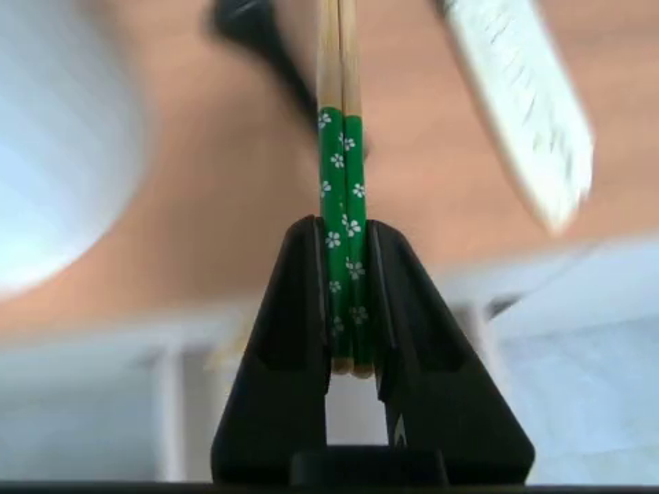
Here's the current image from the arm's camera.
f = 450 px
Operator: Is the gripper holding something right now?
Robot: Yes, it is
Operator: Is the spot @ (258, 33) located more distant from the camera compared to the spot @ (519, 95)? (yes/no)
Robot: yes
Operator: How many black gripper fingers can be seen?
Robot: Two
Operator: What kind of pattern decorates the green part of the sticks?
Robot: The green part is decorated with small white flowers.
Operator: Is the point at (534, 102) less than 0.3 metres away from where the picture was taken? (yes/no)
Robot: yes
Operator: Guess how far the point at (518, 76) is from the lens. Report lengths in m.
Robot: 0.246 metres
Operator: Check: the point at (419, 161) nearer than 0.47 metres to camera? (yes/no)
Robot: yes
